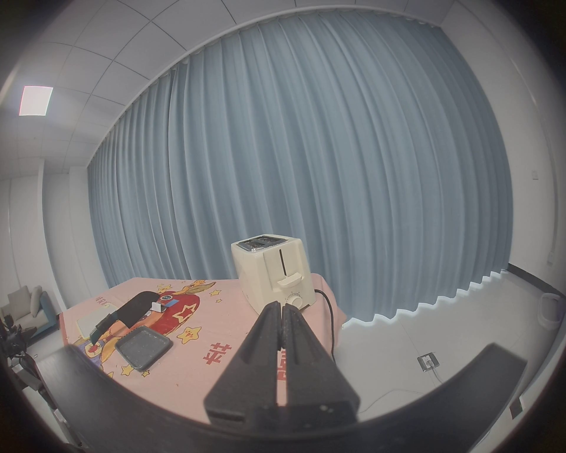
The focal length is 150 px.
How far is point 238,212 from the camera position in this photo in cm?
102.4

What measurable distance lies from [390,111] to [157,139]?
1.970 metres

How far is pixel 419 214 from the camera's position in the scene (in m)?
0.817

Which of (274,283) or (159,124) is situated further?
(159,124)

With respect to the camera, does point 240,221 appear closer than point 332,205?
No

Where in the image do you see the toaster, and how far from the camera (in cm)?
(274,278), 29.2 cm

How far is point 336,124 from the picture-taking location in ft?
2.756

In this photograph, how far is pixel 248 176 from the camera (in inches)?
39.31

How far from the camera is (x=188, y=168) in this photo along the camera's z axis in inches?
41.44

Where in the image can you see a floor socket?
(429, 361)

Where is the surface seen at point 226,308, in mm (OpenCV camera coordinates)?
(-157, 227, 379)

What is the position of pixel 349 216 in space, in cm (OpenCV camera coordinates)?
(42.4, -6.4, 93.2)

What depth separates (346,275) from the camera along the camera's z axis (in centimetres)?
100.5

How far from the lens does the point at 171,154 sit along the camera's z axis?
106.0 cm

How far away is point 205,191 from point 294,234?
2.504 ft

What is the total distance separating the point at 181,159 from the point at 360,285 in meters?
1.728

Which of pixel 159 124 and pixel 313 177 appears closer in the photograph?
pixel 313 177

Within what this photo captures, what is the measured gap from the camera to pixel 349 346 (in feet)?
2.759

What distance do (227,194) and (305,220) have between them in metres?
0.576
